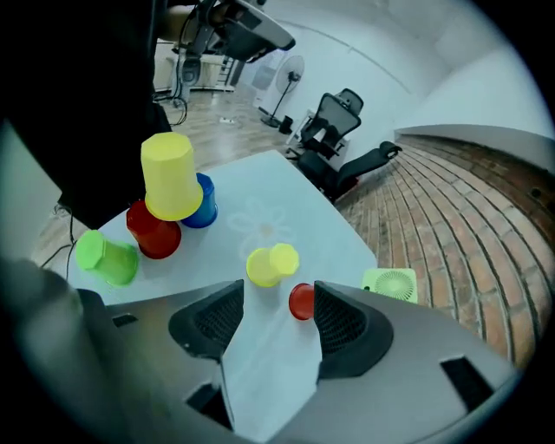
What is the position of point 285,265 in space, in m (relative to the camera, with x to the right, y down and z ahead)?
(0.011, 0.065, 0.175)

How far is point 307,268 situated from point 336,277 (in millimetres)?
101

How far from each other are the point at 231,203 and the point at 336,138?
168.2cm

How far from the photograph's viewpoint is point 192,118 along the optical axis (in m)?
1.438

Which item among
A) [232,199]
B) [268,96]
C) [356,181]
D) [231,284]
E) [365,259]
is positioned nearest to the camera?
[231,284]

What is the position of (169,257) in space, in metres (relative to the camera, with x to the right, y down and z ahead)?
(-0.169, 0.061, 0.166)

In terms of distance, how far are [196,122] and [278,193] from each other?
79.93 inches

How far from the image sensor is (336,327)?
0.197 ft

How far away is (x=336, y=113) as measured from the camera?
3.694 feet

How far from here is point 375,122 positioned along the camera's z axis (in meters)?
1.592

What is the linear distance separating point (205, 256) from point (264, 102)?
3462 millimetres

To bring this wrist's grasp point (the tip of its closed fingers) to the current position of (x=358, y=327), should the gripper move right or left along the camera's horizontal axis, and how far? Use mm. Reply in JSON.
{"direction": "right", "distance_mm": 44}

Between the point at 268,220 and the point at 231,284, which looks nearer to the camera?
the point at 231,284

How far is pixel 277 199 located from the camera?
1.106 ft

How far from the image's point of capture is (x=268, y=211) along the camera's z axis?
305 millimetres

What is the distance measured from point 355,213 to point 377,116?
202.5 cm

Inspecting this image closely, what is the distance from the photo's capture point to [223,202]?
0.260 meters

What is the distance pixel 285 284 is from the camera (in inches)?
9.39

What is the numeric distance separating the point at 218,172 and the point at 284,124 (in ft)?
8.784

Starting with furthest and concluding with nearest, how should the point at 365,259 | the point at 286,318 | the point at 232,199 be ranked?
the point at 365,259, the point at 232,199, the point at 286,318

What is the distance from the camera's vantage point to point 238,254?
0.226 meters

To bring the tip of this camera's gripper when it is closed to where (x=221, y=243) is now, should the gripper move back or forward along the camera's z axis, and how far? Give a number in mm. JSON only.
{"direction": "forward", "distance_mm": 114}

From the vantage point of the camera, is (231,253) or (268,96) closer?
(231,253)

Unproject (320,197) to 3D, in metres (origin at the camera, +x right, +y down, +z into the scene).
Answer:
(0.150, -0.076, 0.443)

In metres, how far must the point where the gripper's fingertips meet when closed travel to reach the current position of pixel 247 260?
0.133

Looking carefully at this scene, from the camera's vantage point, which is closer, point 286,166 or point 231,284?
point 231,284

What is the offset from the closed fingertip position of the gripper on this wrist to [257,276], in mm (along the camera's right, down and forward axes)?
(-27, 42, 99)
